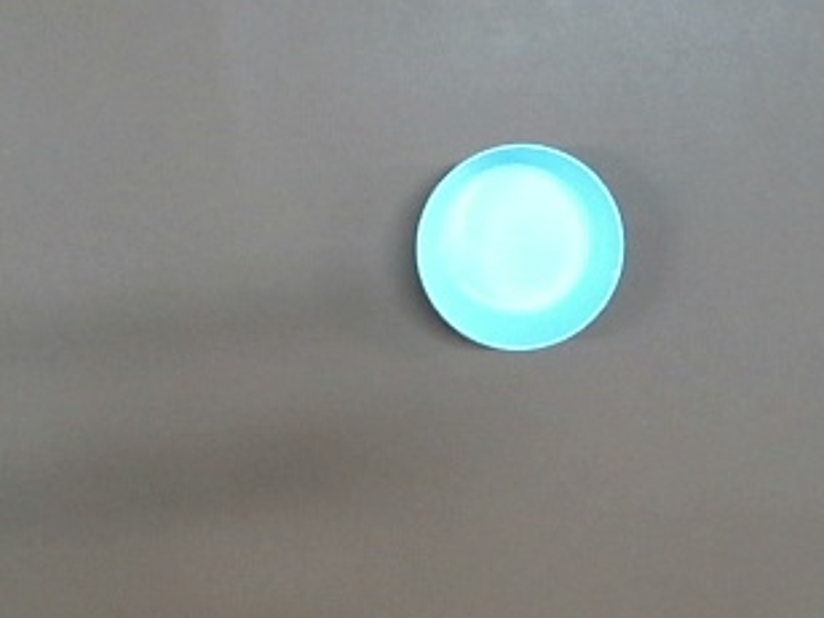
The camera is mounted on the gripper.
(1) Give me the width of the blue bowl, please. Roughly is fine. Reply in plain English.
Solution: 12cm, roughly.
